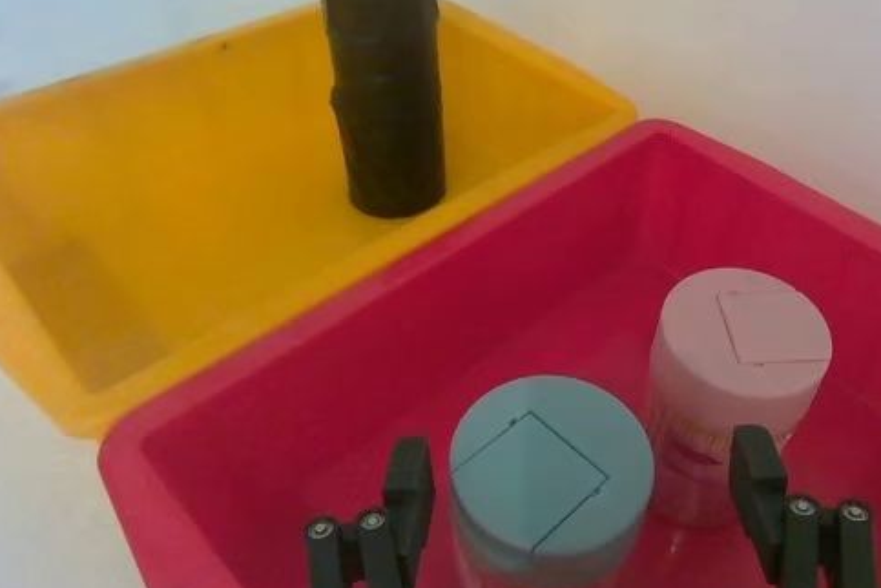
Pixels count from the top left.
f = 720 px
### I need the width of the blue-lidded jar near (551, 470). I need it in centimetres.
4.7

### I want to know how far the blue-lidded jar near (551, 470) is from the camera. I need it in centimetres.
17.1

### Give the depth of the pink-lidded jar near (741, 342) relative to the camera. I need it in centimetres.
20.4

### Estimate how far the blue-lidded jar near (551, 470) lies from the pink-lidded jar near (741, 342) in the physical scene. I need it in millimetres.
69

